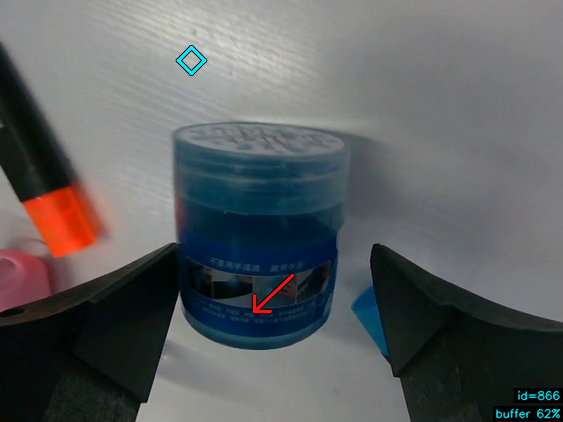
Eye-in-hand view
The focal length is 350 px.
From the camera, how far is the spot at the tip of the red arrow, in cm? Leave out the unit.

11.5

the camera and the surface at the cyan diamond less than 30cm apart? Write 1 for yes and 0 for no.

1

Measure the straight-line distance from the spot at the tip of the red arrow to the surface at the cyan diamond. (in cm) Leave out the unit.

11.1

